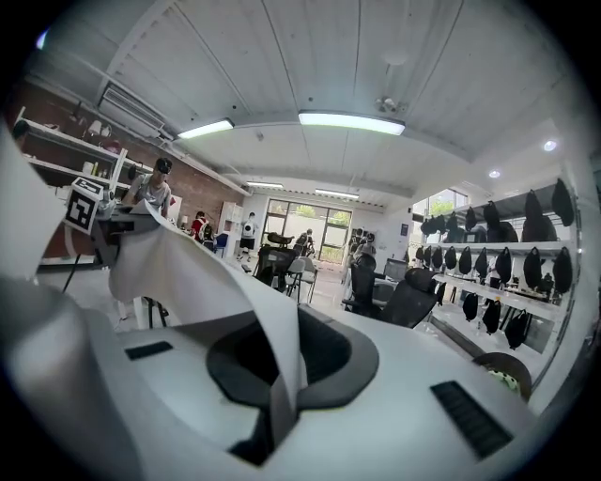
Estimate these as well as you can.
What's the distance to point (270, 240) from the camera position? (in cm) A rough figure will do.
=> Roughly 165 centimeters
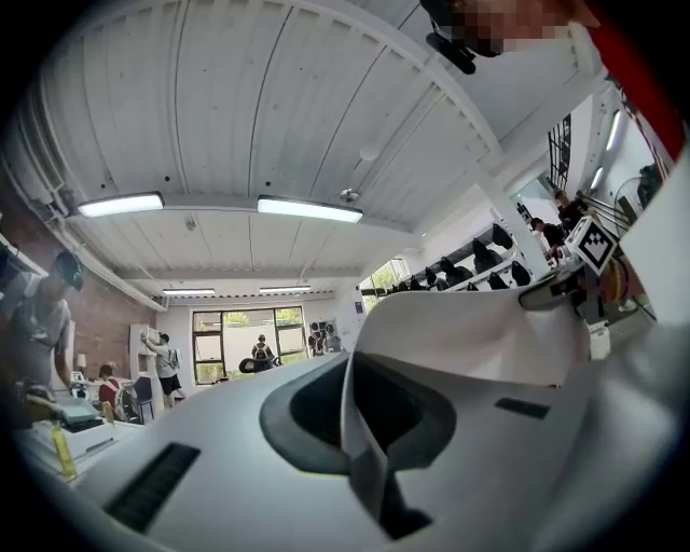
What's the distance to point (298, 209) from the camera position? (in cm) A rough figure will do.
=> Roughly 157 centimeters
